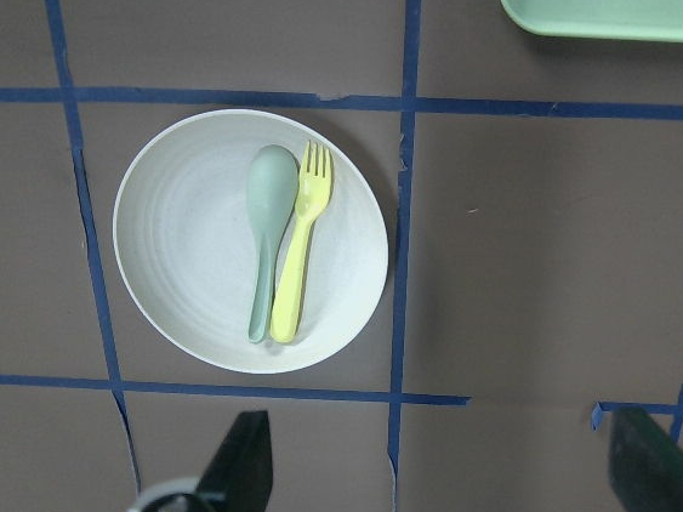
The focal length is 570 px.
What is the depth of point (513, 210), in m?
0.415
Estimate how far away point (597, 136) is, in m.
0.393
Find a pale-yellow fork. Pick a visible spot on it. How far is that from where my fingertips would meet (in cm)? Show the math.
Where the fingertips would meet: at (438, 422), depth ≈ 15.9 cm
Pale-yellow fork: at (299, 256), depth ≈ 42.0 cm
Ahead = object depth − fingertip depth = 42.0 − 15.9 = 26.1 cm
Right of the fingertips ≈ -8.5 cm
Down from the fingertips ≈ -5.9 cm
Total distance = √(ahead² + right² + down²) = √(26.1² + (-8.5)² + (-5.9)²) = 28.1 cm
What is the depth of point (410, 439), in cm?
49.1
